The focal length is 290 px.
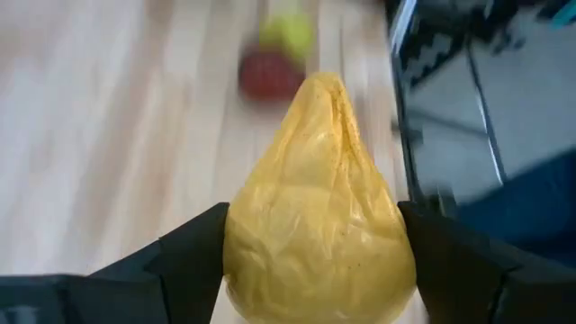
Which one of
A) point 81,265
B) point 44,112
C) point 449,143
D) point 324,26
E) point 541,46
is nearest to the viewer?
point 81,265

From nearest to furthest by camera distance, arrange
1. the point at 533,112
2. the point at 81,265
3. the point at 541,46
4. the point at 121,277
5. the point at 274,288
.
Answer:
the point at 121,277, the point at 274,288, the point at 81,265, the point at 533,112, the point at 541,46

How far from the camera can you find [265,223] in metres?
0.08

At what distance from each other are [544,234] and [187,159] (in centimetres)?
86.5

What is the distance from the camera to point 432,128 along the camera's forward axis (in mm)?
1807

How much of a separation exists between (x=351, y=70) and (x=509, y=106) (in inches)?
93.58

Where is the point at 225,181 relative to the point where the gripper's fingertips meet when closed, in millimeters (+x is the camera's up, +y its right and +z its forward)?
(0, -84, 227)

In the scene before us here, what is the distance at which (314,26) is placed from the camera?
49.3cm

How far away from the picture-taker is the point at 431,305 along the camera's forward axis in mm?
86

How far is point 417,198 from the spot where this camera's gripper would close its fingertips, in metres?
0.34

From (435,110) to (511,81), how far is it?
41.76 inches

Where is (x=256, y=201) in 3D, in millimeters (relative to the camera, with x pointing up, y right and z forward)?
(-11, -10, 86)

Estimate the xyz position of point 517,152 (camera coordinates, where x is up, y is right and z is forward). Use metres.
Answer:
(0.086, 1.599, 2.024)

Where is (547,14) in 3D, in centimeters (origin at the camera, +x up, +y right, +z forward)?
(107.2, 184.1, 206.7)

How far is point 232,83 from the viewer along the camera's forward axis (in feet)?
1.28

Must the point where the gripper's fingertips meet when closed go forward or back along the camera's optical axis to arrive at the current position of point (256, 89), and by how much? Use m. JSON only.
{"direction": "forward", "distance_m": 0.233}

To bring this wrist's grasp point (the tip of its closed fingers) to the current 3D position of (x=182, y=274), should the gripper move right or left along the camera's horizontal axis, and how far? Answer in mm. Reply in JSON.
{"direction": "left", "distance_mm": 35}

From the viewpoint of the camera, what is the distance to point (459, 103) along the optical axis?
2013mm

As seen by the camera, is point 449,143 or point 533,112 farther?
point 533,112

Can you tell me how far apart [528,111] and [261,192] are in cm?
293.7

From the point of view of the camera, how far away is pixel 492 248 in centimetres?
6.9

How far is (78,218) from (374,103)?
0.42m

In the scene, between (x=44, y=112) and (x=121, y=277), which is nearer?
(x=121, y=277)

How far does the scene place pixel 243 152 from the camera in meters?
0.36

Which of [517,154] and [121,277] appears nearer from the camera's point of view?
[121,277]

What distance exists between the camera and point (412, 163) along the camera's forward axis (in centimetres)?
45.0

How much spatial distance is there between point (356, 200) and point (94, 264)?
27.7cm
